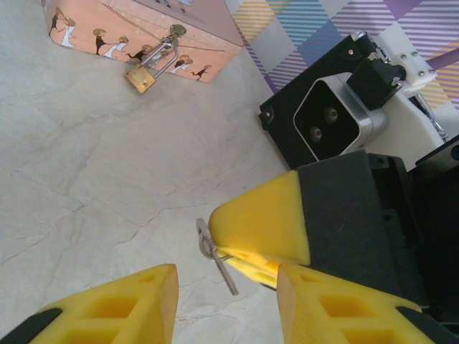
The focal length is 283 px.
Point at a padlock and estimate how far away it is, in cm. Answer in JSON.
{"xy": [141, 75], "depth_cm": 34.4}
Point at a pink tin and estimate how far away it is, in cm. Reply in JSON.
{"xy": [107, 22], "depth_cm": 30.0}
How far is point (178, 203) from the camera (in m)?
0.32
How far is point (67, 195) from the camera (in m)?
0.24
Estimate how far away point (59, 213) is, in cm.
23.5
